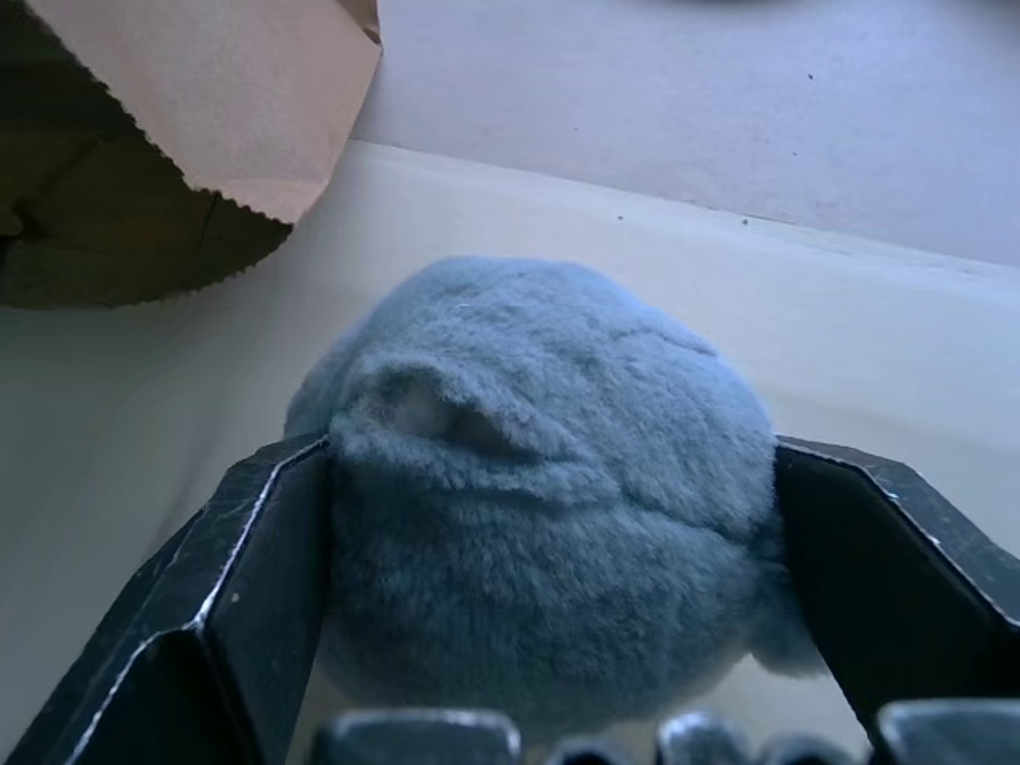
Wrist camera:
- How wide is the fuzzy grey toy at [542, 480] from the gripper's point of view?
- 6.1 centimetres
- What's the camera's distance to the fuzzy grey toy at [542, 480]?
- 7.5 centimetres
